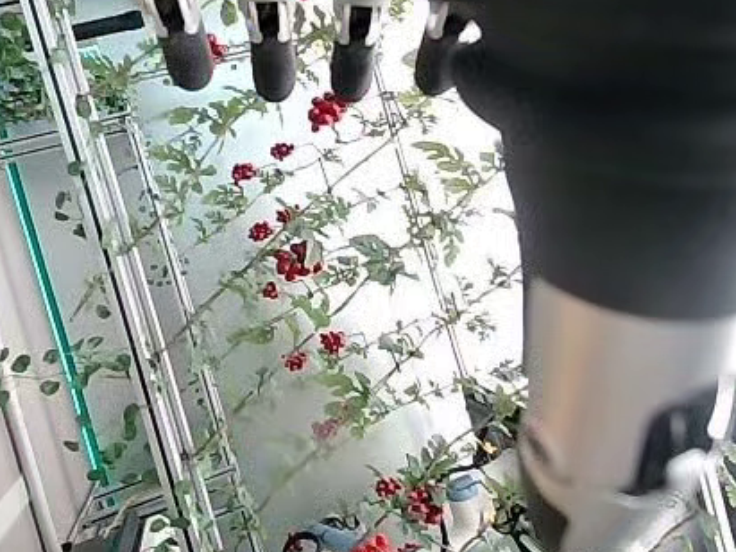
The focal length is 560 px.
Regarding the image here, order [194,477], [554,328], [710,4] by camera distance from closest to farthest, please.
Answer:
[710,4] < [554,328] < [194,477]

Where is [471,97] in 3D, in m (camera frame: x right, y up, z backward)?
(0.013, 0.023, -0.072)

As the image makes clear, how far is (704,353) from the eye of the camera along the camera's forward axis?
6.8 cm

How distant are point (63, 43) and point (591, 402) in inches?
41.95

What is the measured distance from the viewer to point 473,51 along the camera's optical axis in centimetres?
6.9

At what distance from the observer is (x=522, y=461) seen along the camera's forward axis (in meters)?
0.091

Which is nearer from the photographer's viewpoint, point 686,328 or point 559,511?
point 686,328

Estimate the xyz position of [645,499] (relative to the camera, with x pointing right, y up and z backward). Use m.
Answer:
(0.037, -0.030, -0.080)

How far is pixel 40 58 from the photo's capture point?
881 mm

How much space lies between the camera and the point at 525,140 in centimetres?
6.6

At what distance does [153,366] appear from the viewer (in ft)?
2.851

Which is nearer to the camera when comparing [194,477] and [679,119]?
[679,119]

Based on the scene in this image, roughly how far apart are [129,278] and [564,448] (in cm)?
93.7

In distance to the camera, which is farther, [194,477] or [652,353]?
[194,477]

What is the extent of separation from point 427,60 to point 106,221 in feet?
2.748

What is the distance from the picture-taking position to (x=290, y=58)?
0.176 meters

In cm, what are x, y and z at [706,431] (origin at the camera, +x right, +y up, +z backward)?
(4.2, -1.9, -7.4)

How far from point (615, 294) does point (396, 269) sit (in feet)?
3.197

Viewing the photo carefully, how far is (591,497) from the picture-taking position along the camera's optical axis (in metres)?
0.082

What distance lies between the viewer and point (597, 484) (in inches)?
3.19

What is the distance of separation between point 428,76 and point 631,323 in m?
0.101

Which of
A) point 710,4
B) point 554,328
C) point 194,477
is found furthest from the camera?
point 194,477
